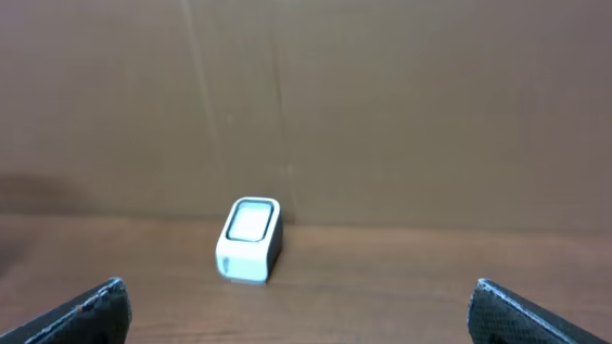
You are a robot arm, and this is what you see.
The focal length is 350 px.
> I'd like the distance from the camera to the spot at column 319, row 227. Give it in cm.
69.0 cm
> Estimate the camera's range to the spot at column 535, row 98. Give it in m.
0.517 m
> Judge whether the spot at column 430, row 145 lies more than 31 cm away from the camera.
Yes
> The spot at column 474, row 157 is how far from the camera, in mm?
577 mm
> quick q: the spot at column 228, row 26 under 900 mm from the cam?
Yes
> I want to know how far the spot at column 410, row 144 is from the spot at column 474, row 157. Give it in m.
0.104 m
